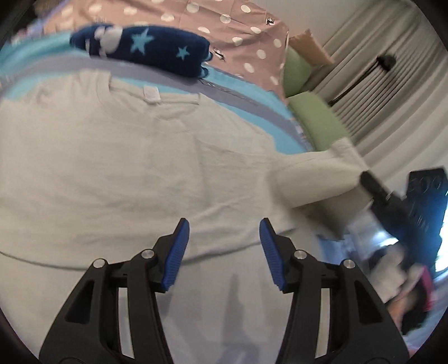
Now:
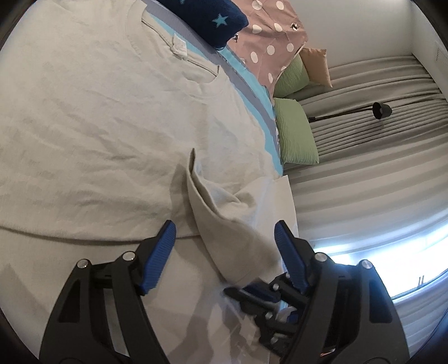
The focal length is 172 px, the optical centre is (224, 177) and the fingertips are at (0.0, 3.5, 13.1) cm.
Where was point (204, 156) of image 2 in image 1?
[199, 182]
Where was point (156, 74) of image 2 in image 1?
[133, 128]
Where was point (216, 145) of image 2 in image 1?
[212, 167]
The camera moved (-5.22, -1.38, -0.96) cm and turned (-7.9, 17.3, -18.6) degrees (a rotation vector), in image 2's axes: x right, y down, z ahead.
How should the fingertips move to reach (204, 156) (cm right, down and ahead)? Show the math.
Match in image 1: (199, 182)
Lens distortion: small
Corrected for the turn = (199, 182) rotated by (7.9, -17.3, 18.6) degrees = (146, 140)
Shift in x = 146 - 204 = -58 px
Pixels from centre = 146 - 224 = -78 px
Depth = (focal length × move right - pixels from centre × move ahead) / shift = (172 × (-5.22) - (-78) × (-0.96)) / (-58) = (-897.84 - 74.88) / (-58) = -972.72 / (-58) = 16.8 cm
Right of the camera = (x - centre x) × depth / focal length = (204 - 224) × 16.8 / 172 = -2.0 cm
Down from the camera = (y - centre y) × depth / focal length = (156 - 177) × 16.8 / 172 = -2.1 cm
From the fingertips = (right, down, depth) - fingertips = (-2.0, -2.1, 16.8) - (0.0, 3.5, 13.1) = (-2.0, -5.6, 3.7) cm
If I closed now, would that point be between the fingertips? no
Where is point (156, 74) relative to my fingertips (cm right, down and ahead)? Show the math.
Match in image 1: (133, 128)
Lens distortion: large, but it mostly cancels out here
Corrected for the turn = (133, 128) rotated by (7.9, -17.3, 18.6) degrees = (76, 40)
Shift in x = 76 - 156 = -80 px
Pixels from centre = 76 - 224 = -148 px
Depth = (focal length × move right - pixels from centre × move ahead) / shift = (172 × (-5.22) - (-148) × (-0.96)) / (-80) = (-897.84 - 142.08) / (-80) = -1039.92 / (-80) = 13.0 cm
Right of the camera ≈ -6.3 cm
Down from the camera ≈ -9.5 cm
From the fingertips = (right, down, depth) - fingertips = (-6.3, -9.5, 13.0) - (0.0, 3.5, 13.1) = (-6.3, -13.0, -0.1) cm
If I closed now, would that point be between the fingertips? no
